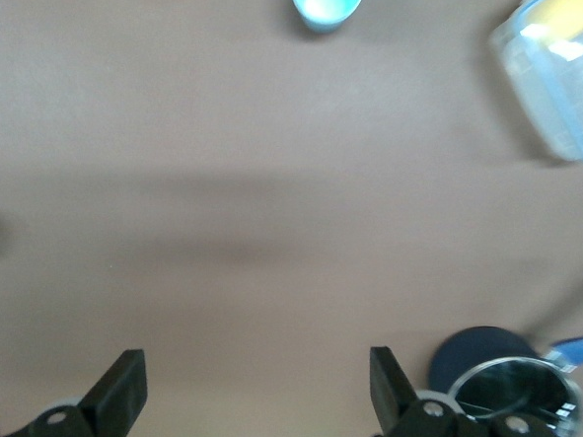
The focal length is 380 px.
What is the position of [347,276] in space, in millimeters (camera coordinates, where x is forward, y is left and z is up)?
(545, -80, -82)

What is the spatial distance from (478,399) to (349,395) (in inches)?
7.33

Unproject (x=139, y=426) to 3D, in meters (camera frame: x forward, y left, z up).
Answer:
(0.624, 0.251, -0.343)

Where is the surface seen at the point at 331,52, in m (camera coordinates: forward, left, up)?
(0.478, -0.051, 0.209)

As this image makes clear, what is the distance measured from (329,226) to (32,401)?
0.578 m

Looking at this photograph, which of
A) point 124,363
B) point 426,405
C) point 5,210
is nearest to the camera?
point 426,405

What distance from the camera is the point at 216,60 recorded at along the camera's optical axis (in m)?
0.487

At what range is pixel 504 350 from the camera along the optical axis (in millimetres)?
494

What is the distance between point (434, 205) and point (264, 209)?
0.754ft

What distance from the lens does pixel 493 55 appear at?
46.9cm

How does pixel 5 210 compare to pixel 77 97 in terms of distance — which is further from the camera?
pixel 5 210

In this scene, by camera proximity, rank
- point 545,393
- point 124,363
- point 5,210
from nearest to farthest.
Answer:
point 124,363, point 545,393, point 5,210

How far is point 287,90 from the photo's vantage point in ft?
1.614

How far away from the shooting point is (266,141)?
1.667 ft

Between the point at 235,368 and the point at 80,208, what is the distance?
1.089ft

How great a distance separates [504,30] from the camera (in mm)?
458

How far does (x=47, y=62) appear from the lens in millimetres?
498

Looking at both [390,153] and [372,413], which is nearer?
[390,153]

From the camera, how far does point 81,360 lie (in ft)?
1.976

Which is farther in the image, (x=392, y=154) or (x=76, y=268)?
(x=76, y=268)

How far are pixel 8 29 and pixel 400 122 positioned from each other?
1.739 ft

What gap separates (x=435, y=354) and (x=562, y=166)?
12.17 inches

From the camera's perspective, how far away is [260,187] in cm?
52.3
